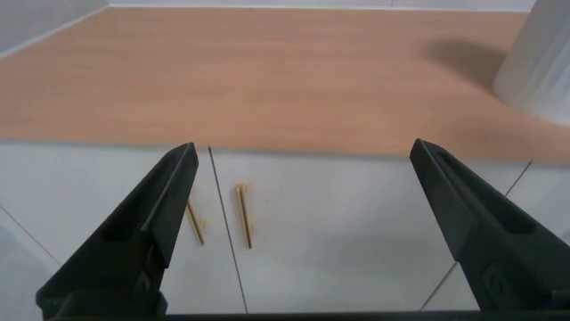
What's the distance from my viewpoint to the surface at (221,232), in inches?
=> About 19.2 inches
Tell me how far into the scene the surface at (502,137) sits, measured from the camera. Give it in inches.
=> About 12.9 inches
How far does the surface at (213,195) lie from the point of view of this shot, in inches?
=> About 16.4 inches
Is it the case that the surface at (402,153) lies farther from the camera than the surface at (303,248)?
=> No
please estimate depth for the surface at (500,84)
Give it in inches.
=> About 16.1 inches
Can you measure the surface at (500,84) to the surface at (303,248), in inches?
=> About 15.5 inches
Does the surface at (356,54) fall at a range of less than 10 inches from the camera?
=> No
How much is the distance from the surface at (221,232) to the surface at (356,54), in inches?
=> About 15.6 inches
